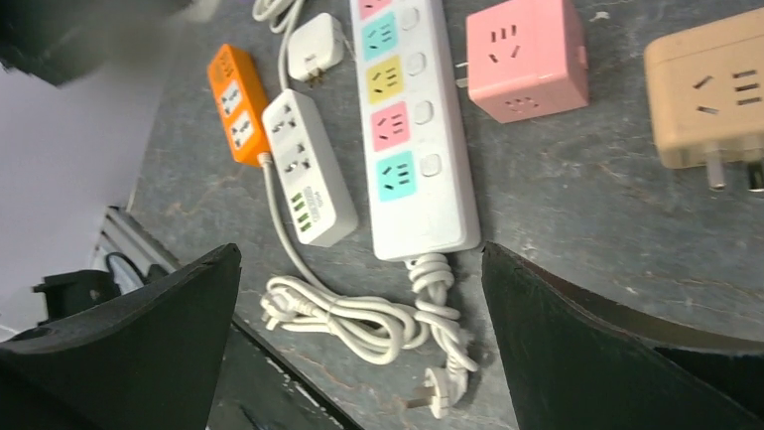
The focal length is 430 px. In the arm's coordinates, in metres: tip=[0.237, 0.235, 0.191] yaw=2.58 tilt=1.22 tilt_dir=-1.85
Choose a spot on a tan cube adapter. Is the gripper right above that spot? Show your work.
Tan cube adapter: pixel (714, 64)
Going straight down, the gripper lands at: (529, 278)
Offset right in the picture: about 0.111 m
Offset up in the picture: about 0.089 m
Picture right, in the arm's axes = (cos(yaw), sin(yaw)) = (cos(2.58), sin(2.58)) = (-0.846, 0.533)
Picture up, in the arm's axes = (-sin(yaw), cos(yaw)) = (-0.533, -0.846)
Move = offset right * picture right + offset up * picture up = 0.111 * (-0.846, 0.533) + 0.089 * (-0.533, -0.846) = (-0.141, -0.016) m
Target = tip + move = (0.237, 0.235) + (-0.141, -0.016) = (0.096, 0.219) m
Distance to move = sqrt((-0.141)^2 + (-0.016)^2) = 0.142 m
Lined up (within 0.02 m)? 0.142 >= 0.02, so no
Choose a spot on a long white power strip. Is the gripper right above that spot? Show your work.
Long white power strip: pixel (423, 207)
Going straight down, the gripper lands at: (529, 278)
Offset right in the picture: about -0.061 m
Offset up in the picture: about 0.052 m
Picture right, in the arm's axes = (cos(yaw), sin(yaw)) = (cos(2.58), sin(2.58)) = (-0.846, 0.533)
Picture up, in the arm's axes = (-sin(yaw), cos(yaw)) = (-0.533, -0.846)
Move = offset right * picture right + offset up * picture up = -0.061 * (-0.846, 0.533) + 0.052 * (-0.533, -0.846) = (0.024, -0.077) m
Target = tip + move = (0.237, 0.235) + (0.024, -0.077) = (0.261, 0.158) m
Distance to move = sqrt(0.024^2 + (-0.077)^2) = 0.081 m
Lined up (within 0.02 m)? 0.081 >= 0.02, so no
